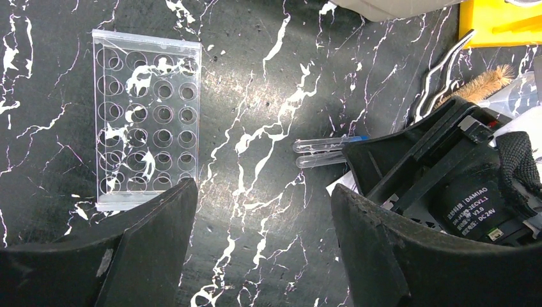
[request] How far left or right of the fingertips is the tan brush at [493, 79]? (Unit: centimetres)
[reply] About 26.5 centimetres right.
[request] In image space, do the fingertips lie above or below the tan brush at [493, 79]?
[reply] The fingertips appear below the tan brush at [493, 79] in the photo.
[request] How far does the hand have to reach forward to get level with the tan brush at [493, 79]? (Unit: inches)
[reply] 7.4 inches ahead.
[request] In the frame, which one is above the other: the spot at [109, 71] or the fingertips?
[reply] In the frame, the spot at [109, 71] is above the fingertips.
